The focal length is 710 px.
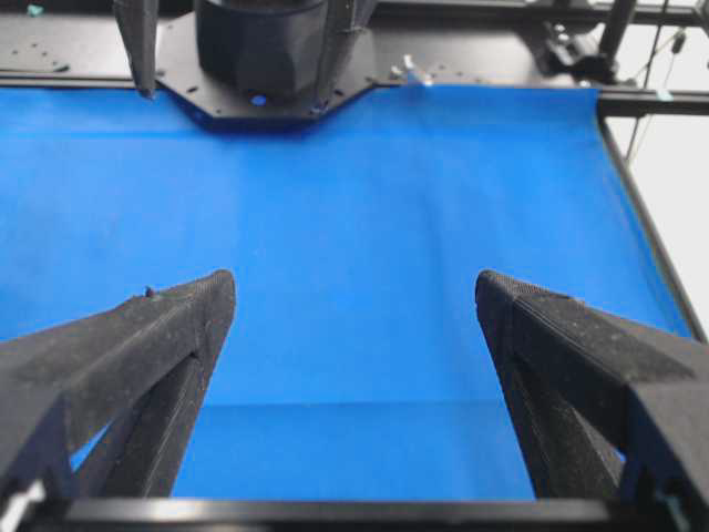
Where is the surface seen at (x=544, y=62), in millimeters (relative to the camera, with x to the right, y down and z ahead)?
(205, -202, 715)

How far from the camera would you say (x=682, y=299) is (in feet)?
1.67

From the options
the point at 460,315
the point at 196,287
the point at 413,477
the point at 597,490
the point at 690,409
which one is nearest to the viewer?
the point at 690,409

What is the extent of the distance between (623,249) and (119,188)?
1.297 feet

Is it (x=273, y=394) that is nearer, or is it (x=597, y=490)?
(x=597, y=490)

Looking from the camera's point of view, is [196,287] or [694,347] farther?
[196,287]

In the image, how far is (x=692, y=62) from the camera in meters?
0.73

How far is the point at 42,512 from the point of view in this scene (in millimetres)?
86

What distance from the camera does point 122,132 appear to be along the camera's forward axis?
23.50 inches

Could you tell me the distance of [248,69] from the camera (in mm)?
595

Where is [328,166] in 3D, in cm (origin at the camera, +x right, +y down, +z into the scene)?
(-1.1, -7.8, 58.5)

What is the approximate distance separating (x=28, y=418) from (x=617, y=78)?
0.71 m

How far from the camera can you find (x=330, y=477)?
1.343 feet

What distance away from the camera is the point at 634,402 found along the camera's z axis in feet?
0.29

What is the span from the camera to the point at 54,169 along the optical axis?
56.3 cm

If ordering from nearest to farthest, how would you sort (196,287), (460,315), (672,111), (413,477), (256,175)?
(196,287)
(413,477)
(460,315)
(256,175)
(672,111)

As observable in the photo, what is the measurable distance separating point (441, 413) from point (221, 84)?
34.5 centimetres

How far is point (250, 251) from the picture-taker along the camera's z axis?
520 millimetres

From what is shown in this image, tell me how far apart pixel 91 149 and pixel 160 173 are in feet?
0.22

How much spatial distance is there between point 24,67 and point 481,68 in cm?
43.6

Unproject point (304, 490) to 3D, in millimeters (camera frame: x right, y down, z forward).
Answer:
(-22, 131, 403)

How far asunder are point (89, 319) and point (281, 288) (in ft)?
1.24

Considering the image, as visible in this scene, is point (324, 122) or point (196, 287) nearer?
point (196, 287)
